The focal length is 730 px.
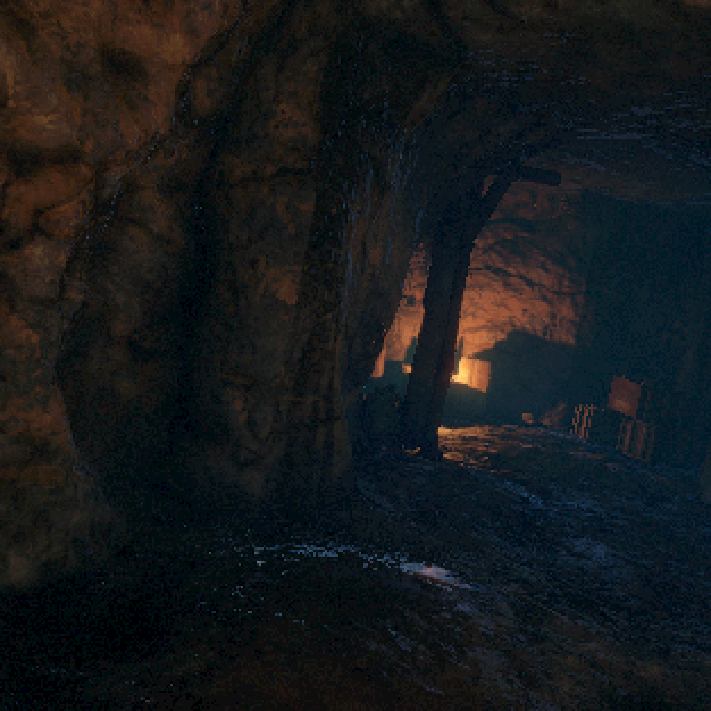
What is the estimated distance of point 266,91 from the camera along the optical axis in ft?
20.1

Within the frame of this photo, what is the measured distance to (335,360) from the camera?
7018 mm

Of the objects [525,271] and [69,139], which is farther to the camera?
[525,271]

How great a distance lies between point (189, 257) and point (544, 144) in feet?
18.4

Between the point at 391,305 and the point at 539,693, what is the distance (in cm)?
556

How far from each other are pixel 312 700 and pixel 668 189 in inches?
432

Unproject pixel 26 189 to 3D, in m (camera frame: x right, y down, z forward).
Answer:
(-2.16, -1.08, 4.41)

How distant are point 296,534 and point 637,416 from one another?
8.89 meters

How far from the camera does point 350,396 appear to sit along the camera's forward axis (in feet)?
32.5

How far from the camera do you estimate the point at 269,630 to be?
4.20m

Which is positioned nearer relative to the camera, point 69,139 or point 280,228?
point 69,139

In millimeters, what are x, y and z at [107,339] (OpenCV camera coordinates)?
(-2200, -142, 6156)

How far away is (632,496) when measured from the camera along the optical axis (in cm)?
1095

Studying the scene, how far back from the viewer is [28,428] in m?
4.46

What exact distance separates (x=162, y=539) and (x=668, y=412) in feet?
33.9

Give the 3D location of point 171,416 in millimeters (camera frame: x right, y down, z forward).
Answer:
(-1736, 561, 6637)

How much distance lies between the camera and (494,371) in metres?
15.3

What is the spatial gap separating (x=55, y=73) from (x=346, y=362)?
534 cm

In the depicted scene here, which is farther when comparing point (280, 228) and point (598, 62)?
point (598, 62)

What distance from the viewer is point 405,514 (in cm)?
759

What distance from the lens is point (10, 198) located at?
14.4 ft

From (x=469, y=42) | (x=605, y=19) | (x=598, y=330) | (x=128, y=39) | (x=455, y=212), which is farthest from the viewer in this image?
(x=598, y=330)

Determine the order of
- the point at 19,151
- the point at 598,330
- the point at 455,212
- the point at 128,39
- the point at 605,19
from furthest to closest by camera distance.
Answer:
1. the point at 598,330
2. the point at 455,212
3. the point at 605,19
4. the point at 128,39
5. the point at 19,151
